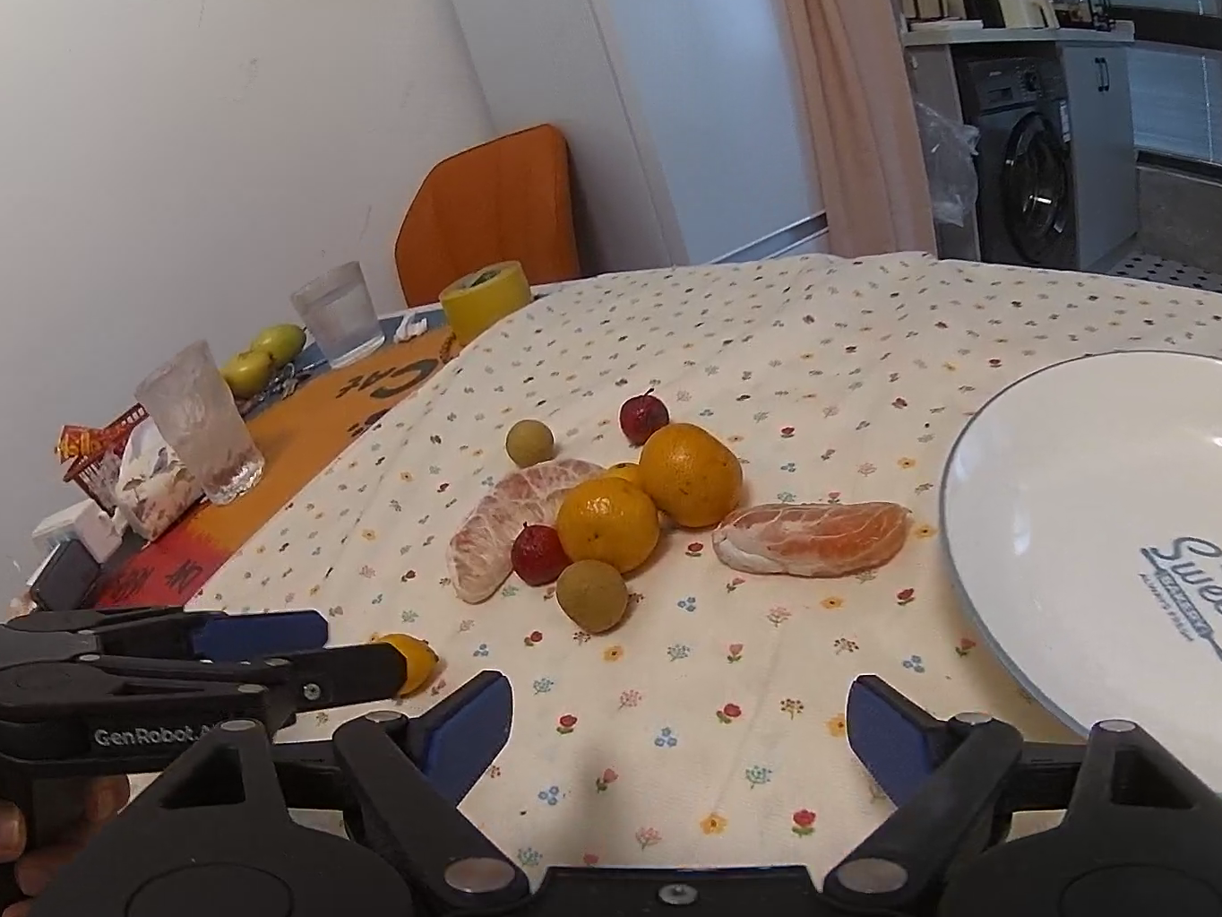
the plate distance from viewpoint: 20.2 cm
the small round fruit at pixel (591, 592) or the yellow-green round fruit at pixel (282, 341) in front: the small round fruit
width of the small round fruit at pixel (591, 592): 2.7 cm
